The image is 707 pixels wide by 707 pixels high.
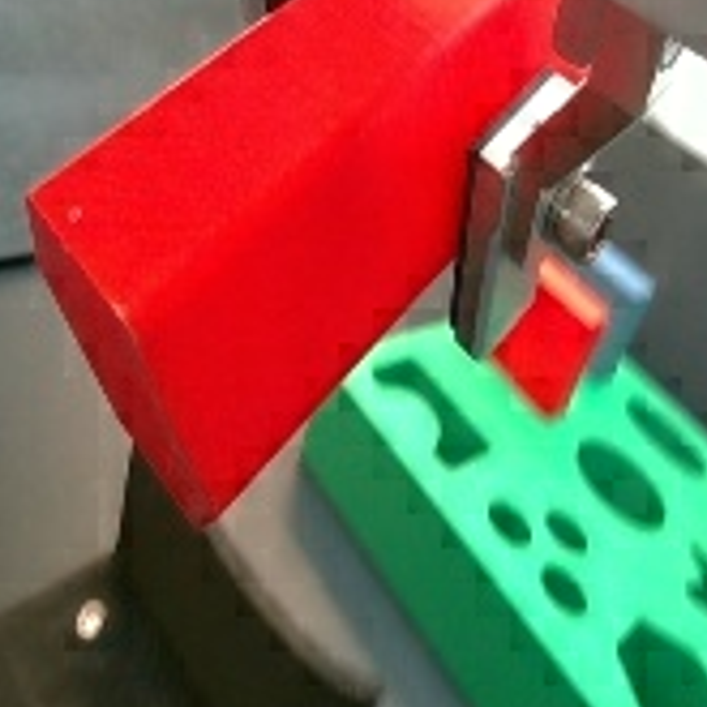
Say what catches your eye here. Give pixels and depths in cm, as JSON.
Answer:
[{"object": "green board", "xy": [602, 593], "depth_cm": 29.6}]

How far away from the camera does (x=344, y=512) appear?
1.119ft

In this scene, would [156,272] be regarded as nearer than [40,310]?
Yes

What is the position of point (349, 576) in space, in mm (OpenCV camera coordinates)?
(-2, 80, 321)

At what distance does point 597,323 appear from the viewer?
35.2cm

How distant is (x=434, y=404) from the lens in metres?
0.364

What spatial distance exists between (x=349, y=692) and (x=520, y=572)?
11.4 cm

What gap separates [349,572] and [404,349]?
9.9 centimetres

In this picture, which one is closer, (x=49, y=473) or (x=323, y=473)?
(x=49, y=473)

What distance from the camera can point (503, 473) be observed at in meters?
0.328

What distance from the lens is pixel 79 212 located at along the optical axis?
9.3 centimetres

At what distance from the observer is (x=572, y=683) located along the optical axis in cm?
25.8

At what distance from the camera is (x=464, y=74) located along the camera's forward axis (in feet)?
0.363

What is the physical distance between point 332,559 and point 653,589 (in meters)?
0.151

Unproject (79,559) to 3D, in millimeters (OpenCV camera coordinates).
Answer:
(-113, 64, 276)

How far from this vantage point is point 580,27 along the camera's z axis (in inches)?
4.03
